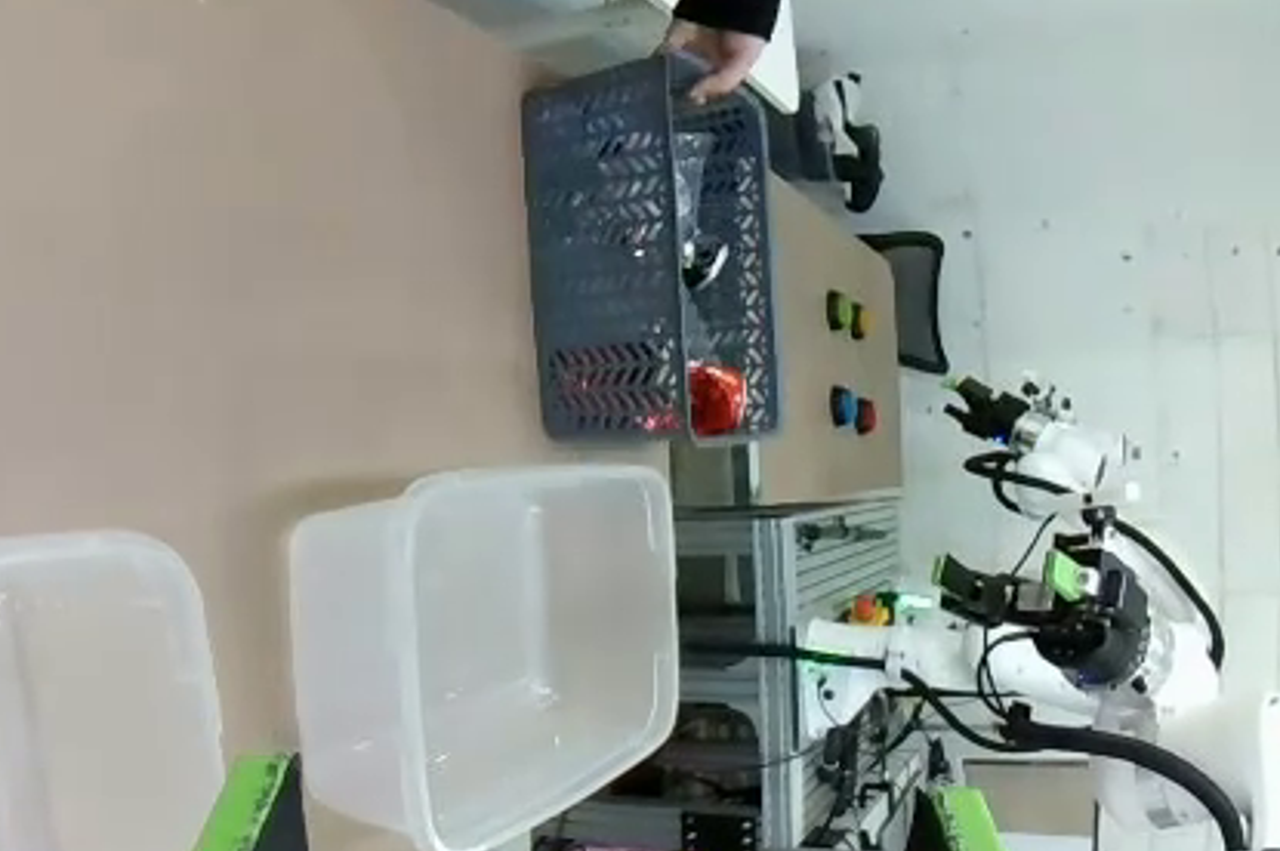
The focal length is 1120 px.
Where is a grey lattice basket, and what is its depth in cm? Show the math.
Pixel: (621, 325)
Endpoints: (640, 63), (660, 432)
Span in pixels = √((660 − 640)² + (432 − 63)²) = 370 px
Real span ≈ 27.0 cm
Distance = focal length × real span ÷ span in pixels = 1120 × 27.0 ÷ 370 = 81.7 cm
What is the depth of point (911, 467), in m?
3.013
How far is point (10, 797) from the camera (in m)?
0.452
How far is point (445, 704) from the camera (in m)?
0.745
